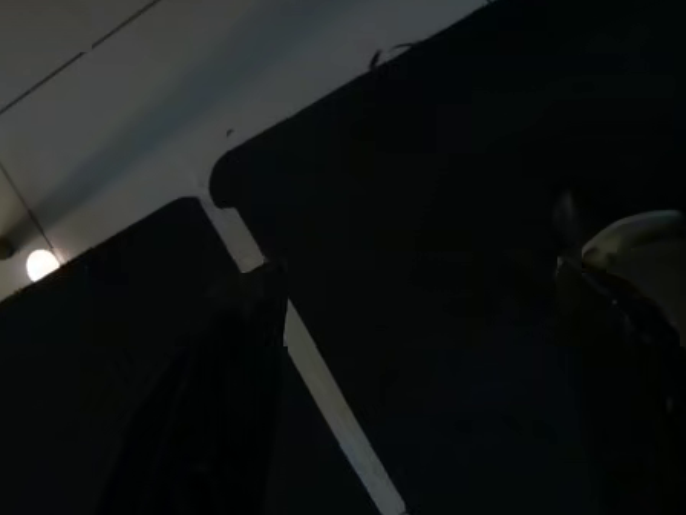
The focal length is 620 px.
**Is the spot at pixel (302, 137) further away from the camera than the spot at pixel (597, 469)? (yes/no)**
Yes.

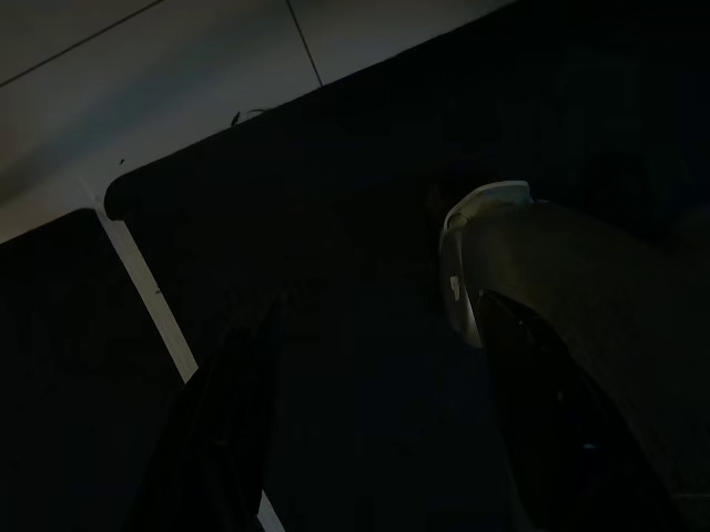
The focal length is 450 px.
**Is the spot at pixel (535, 327) further away from the camera than the spot at pixel (356, 265)? (yes/no)**
No.

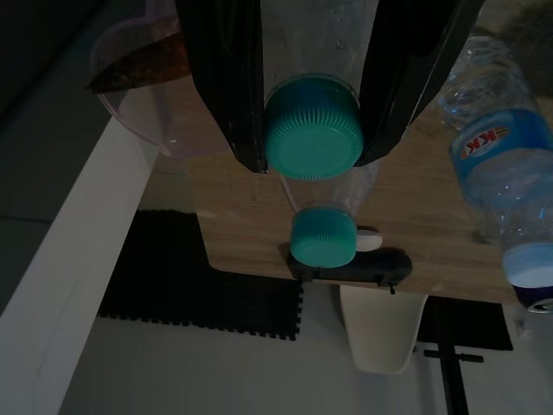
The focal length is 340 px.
**Is the spot at pixel (384, 229) further away from the camera than the spot at pixel (351, 188)? (yes/no)**
Yes.

